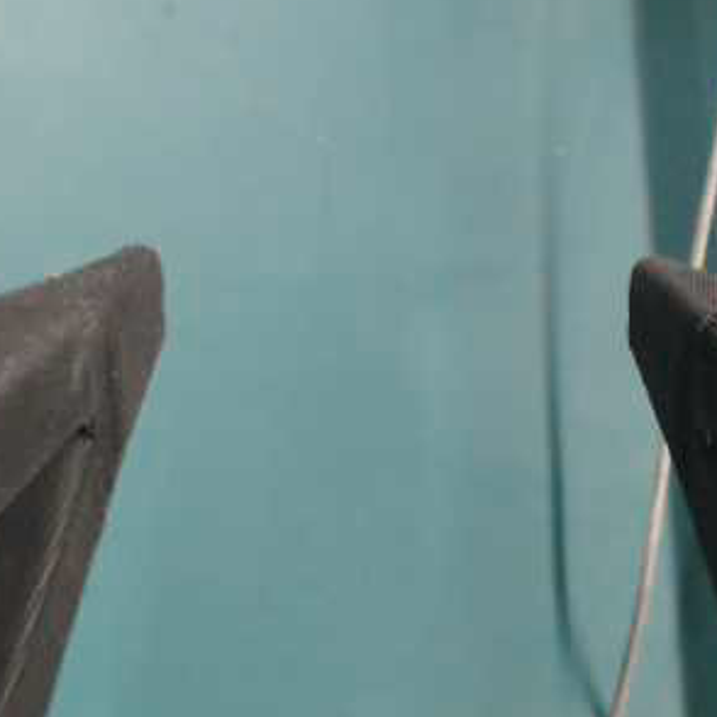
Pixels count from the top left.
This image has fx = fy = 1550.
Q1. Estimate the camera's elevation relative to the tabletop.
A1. It's 26.0 cm up.

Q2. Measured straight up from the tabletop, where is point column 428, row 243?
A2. It's 0.0 cm up.

